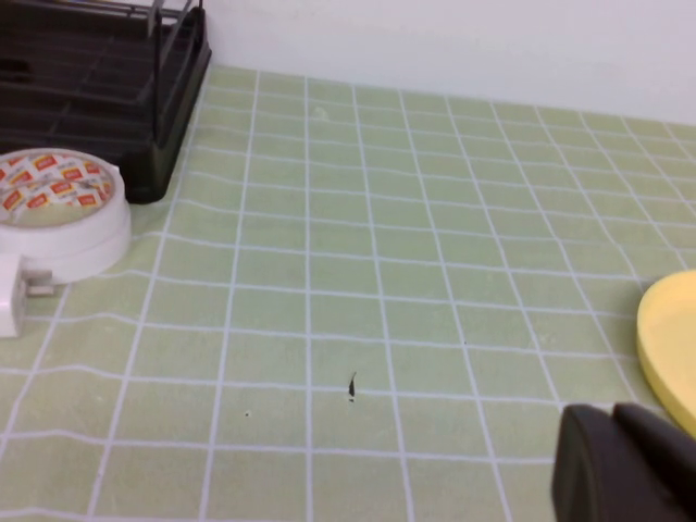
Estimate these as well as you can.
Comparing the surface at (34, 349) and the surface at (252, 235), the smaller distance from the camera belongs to the surface at (34, 349).
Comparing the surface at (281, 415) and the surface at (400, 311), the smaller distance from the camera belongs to the surface at (281, 415).
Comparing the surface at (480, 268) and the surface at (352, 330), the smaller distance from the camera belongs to the surface at (352, 330).
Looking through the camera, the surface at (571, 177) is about 55.6 cm away.
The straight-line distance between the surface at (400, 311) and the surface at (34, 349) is 20.4 cm.
